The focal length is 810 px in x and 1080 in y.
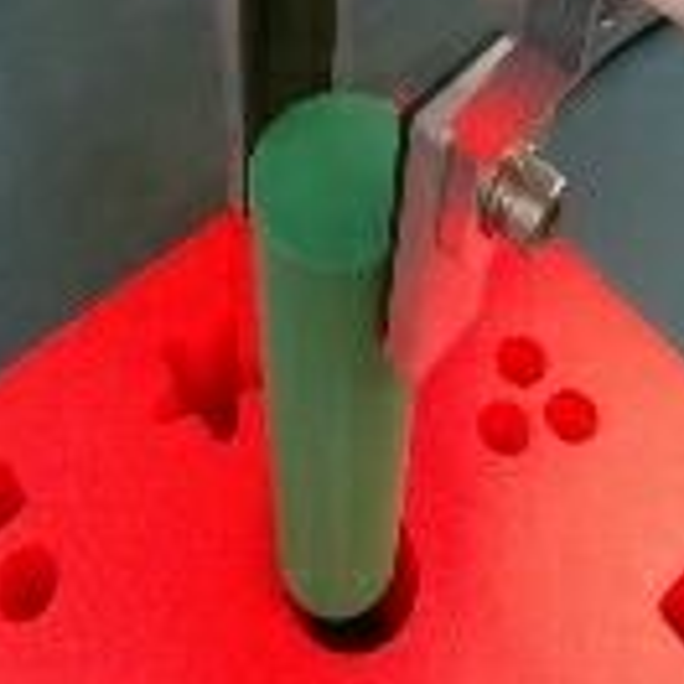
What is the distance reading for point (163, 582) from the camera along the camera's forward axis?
0.700 ft

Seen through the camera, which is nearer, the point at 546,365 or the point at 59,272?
the point at 546,365

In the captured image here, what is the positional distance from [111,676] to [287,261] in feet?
0.368

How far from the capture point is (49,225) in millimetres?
284

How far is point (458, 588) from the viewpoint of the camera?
213mm

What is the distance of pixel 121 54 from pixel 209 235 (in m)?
0.063

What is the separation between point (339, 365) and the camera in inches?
5.63

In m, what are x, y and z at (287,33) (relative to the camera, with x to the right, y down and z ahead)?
(-0.009, -0.039, 0.141)

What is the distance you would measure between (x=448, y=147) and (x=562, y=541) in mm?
134

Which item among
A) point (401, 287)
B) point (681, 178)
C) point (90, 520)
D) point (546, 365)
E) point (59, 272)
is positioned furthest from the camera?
point (681, 178)

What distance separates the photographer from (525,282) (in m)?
0.266

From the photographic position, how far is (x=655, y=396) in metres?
0.243

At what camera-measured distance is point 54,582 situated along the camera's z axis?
22.6cm

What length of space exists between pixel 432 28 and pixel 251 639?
22.3 centimetres

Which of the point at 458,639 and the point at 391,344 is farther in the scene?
the point at 458,639

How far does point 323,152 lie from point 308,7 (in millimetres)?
19

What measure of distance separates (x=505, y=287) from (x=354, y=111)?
0.426 feet

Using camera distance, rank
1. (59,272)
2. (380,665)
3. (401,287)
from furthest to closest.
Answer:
(59,272), (380,665), (401,287)

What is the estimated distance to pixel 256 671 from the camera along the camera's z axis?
201 mm

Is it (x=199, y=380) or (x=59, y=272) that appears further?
(x=59, y=272)

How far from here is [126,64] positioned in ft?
0.966

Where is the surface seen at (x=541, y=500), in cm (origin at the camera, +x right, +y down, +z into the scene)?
(5.5, 3.3, 22.6)

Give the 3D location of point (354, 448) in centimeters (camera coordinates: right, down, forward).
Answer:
(0.2, 1.6, 15.7)
